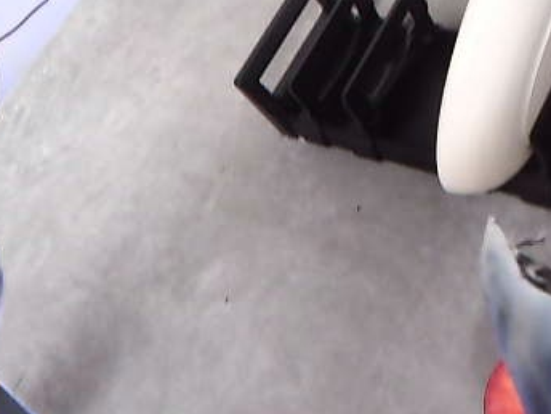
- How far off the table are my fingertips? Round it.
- ~31 centimeters
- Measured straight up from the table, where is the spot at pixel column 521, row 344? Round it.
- ~31 centimeters
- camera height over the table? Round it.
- ~42 centimeters
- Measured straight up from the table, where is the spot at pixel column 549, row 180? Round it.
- ~3 centimeters
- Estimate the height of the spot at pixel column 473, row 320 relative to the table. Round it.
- ~0 centimeters
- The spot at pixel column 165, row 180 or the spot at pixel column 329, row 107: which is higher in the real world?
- the spot at pixel column 329, row 107
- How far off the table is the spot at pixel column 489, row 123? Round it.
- ~13 centimeters
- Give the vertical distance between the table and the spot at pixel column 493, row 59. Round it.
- ~16 centimeters
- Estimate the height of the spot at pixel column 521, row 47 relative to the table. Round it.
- ~16 centimeters
